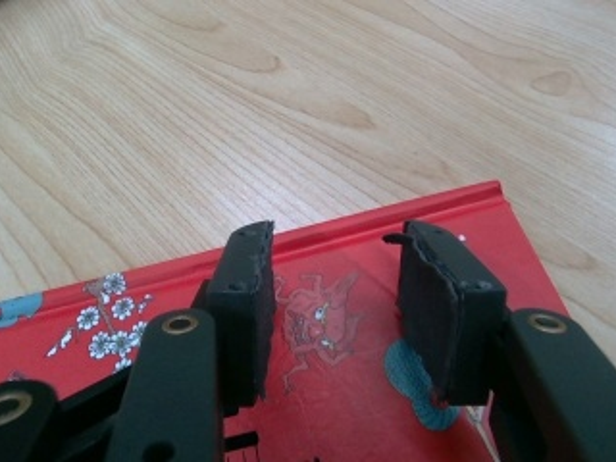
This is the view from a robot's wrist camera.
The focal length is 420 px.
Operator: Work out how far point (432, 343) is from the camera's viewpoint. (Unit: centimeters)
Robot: approximately 7.7 centimeters
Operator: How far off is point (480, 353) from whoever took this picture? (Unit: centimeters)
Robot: approximately 7.0 centimeters
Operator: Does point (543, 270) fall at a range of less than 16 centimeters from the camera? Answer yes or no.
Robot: yes
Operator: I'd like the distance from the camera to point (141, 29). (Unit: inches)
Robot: approximately 7.8 inches
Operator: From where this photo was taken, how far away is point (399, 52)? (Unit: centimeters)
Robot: approximately 17.2 centimeters
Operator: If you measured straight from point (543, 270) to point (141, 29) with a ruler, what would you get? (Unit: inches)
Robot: approximately 7.8 inches
